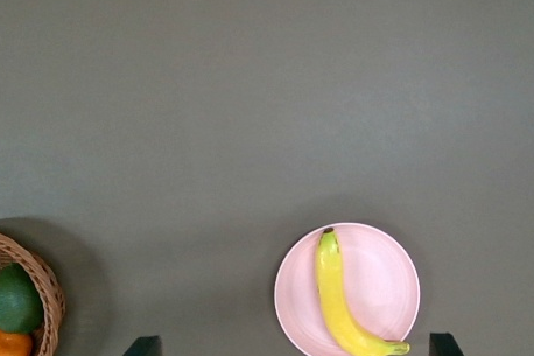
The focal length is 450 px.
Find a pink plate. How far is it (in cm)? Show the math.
Position in the image: (381, 280)
Opposite edges: (275, 294), (419, 294)
Size in pixels = 419 - 275 = 144 px
Actual size ≈ 19.4 cm
Distance from the camera = focal length · actual size / size in pixels = 450 · 19.4 / 144 = 60.6 cm
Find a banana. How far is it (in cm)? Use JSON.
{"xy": [355, 340], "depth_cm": 59.5}
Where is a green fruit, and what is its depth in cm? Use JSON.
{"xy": [13, 299], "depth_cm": 55.1}
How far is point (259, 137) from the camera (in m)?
0.624
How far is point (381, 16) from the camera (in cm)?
62.2
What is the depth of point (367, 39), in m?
0.622
